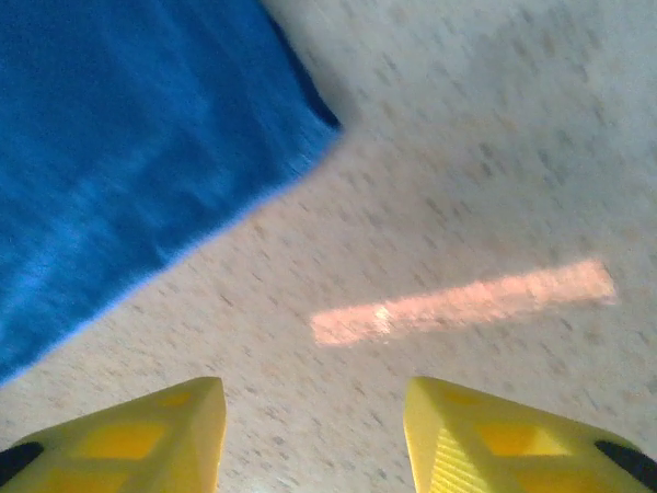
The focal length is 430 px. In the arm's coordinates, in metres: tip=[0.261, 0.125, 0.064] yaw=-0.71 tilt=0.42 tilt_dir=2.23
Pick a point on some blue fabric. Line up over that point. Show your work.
Blue fabric: pixel (135, 105)
Spot straight below the gripper: (382, 285)
Offset right in the image ≈ -0.090 m
Offset up in the image ≈ 0.056 m
Image right, in the arm's axes = (cos(yaw), sin(yaw)) = (cos(-0.71), sin(-0.71)) = (0.758, -0.652)
Image up, in the arm's axes = (-sin(yaw), cos(yaw)) = (0.652, 0.758)
Move = offset right * image right + offset up * image up = -0.090 * (0.758, -0.652) + 0.056 * (0.652, 0.758) = (-0.032, 0.101) m
Target = tip + move = (0.261, 0.125) + (-0.032, 0.101) = (0.229, 0.226) m
Length of the move = sqrt((-0.032)^2 + 0.101^2) = 0.106 m
Lined up to begin with (within 0.02 m)? 0.106 >= 0.02, so no
